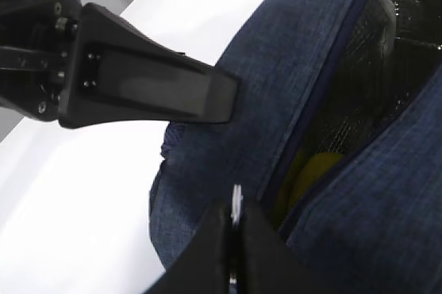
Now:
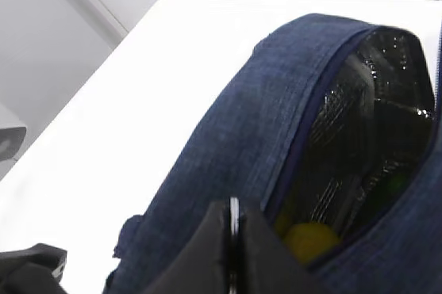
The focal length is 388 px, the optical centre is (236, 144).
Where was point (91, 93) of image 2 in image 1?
hidden
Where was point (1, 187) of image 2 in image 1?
[21, 125]
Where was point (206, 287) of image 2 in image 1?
on the gripper
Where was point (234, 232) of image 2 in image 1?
on the gripper
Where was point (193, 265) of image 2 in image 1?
on the gripper
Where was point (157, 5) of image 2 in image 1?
out of view
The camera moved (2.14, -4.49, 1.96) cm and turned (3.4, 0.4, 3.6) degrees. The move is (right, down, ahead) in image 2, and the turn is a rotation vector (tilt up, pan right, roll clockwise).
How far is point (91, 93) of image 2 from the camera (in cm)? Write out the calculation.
In image 1: hidden, so can't triangulate
Depth by eye ≈ 73.9 cm
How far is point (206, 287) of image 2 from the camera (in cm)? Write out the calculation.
In image 1: it moves with the camera, so can't triangulate
Depth by eye ≈ 7.3 cm
